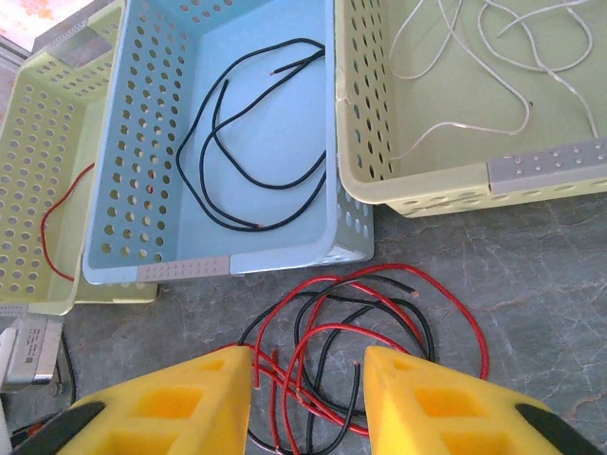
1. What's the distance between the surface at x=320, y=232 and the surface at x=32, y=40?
The distance is about 74.2 centimeters.
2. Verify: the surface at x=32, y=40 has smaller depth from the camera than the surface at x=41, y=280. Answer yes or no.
No.
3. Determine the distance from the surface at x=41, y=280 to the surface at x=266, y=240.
Best guess: 31.3 centimeters.
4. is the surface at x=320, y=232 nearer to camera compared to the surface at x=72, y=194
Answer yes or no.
Yes.
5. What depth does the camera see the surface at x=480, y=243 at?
It's about 22.1 centimeters away.
